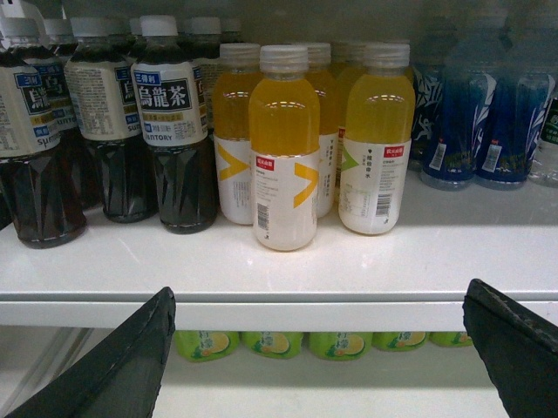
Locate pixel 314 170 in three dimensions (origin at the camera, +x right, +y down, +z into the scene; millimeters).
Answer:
(26, -41, 315)

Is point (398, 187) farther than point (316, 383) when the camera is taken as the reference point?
No

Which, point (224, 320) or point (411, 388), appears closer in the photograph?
point (224, 320)

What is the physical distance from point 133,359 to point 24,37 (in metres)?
0.373

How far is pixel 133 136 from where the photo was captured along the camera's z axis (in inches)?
14.20

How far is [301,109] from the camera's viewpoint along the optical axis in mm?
287

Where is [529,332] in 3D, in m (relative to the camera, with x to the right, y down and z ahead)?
(0.053, 0.025, 0.075)

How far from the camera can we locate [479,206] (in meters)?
0.437

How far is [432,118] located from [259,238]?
0.312 metres

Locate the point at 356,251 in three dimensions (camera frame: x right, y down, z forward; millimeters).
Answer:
(71, 36, 351)

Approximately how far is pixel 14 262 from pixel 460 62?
536 millimetres

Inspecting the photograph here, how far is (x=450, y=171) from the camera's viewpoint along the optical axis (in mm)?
463

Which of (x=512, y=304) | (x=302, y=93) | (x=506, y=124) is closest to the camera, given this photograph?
(x=512, y=304)

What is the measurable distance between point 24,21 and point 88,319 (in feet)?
0.910

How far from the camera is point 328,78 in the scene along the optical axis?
0.319 meters

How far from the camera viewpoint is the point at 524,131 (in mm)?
443

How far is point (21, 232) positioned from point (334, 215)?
0.328 meters

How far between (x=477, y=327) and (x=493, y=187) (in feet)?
1.508

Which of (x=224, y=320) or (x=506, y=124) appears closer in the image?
(x=224, y=320)

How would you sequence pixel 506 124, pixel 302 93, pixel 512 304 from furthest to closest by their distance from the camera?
pixel 506 124 → pixel 302 93 → pixel 512 304

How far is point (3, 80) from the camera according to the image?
28.4 cm

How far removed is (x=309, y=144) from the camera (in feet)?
0.990

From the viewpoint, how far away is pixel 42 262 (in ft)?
1.103
